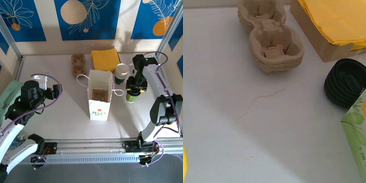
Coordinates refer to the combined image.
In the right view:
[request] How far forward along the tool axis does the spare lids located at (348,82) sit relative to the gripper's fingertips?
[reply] roughly 315 mm
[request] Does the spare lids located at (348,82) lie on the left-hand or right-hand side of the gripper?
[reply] right
